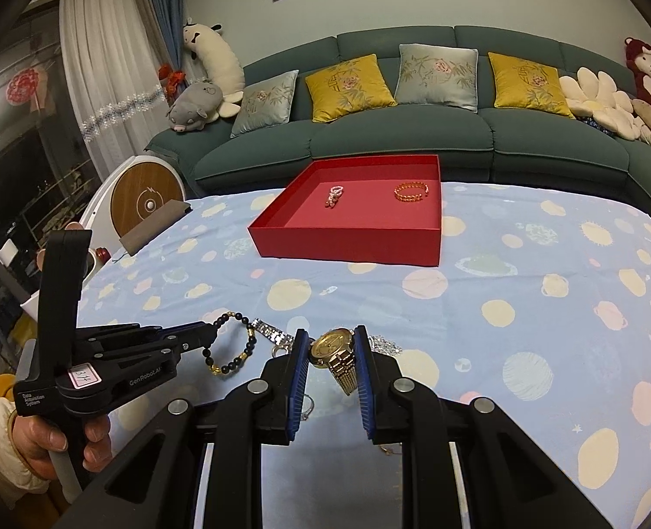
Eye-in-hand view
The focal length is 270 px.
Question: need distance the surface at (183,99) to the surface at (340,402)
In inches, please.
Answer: 63.5 in

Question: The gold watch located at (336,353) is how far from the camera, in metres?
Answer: 0.111 m

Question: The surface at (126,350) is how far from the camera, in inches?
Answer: 5.1 in

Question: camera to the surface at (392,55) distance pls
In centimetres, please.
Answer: 111.8 cm

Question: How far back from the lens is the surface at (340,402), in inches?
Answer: 7.5 in

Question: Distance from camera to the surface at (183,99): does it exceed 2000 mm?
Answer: no

